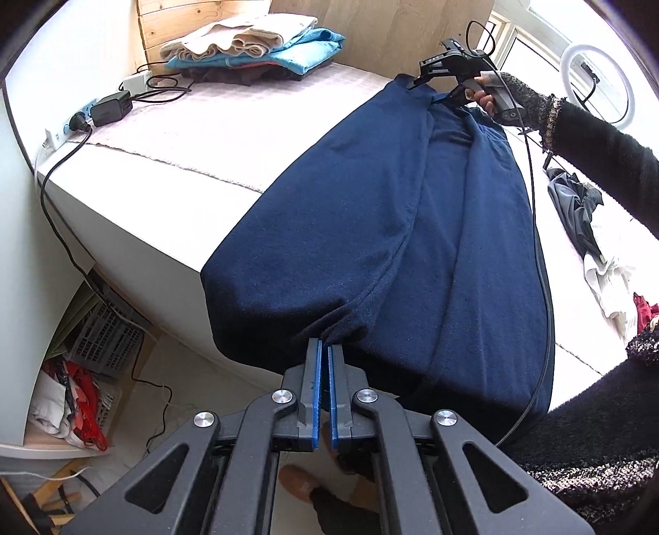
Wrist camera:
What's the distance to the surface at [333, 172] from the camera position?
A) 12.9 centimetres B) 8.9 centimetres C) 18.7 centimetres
C)
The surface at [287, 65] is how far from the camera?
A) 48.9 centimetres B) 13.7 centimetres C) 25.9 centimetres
C)
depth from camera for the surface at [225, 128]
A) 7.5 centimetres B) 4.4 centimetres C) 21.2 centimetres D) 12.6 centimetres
C)
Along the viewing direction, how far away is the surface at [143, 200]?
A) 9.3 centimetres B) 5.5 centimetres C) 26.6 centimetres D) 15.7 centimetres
D)
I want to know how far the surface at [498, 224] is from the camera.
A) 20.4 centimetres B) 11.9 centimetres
A)
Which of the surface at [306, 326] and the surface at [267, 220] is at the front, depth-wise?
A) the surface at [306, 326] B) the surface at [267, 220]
A)
